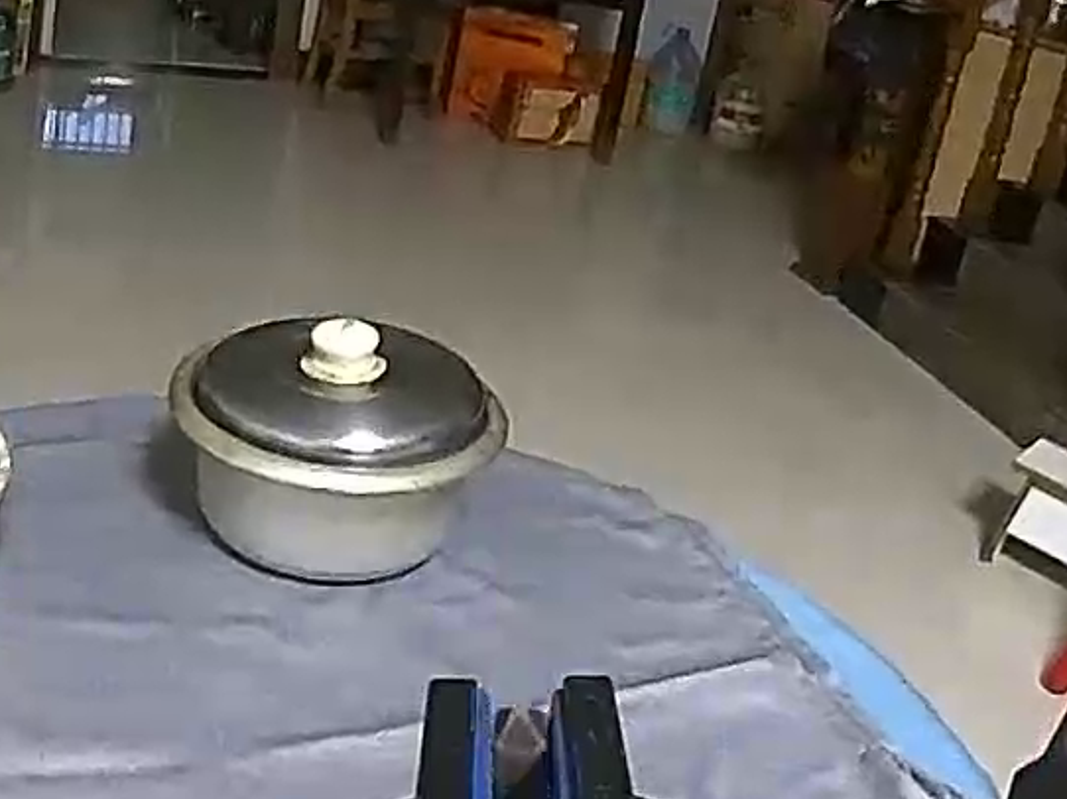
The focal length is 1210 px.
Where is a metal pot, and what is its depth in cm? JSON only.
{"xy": [341, 431], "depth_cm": 72.4}
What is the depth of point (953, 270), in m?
3.330
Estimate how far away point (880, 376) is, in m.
2.982
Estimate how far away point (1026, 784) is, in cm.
19.4
